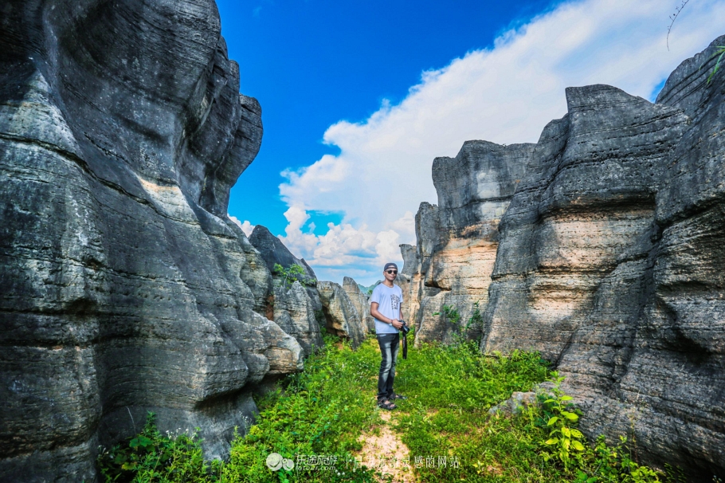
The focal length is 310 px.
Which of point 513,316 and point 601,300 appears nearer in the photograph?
point 601,300

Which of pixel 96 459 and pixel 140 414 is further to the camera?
pixel 140 414

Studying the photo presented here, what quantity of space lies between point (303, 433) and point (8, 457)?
299cm

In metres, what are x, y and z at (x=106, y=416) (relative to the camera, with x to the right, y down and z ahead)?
(-3.04, 2.07, 3.73)

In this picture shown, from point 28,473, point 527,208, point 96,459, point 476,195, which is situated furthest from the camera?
point 476,195

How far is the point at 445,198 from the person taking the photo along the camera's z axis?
16.5 meters

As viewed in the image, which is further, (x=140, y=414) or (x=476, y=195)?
(x=476, y=195)

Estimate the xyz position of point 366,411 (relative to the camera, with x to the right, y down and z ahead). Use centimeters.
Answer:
(6, 303, 561)

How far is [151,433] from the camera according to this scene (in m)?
3.96

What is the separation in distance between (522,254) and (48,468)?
9.07 metres

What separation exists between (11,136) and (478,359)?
8920mm

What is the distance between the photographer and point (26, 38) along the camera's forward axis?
387 centimetres

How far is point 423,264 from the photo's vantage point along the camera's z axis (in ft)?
65.6

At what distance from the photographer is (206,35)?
6586mm

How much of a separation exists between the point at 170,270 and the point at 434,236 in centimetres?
1955

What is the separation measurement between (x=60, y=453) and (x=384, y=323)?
457 cm

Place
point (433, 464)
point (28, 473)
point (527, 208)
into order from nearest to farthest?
point (28, 473), point (433, 464), point (527, 208)

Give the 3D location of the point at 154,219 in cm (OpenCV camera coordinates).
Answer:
(-336, -35, 509)

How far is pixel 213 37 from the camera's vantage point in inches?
264

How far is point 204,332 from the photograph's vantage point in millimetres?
4625

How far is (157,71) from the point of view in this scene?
6074mm

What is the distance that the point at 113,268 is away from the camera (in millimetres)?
4062

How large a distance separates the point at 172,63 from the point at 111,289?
4764mm
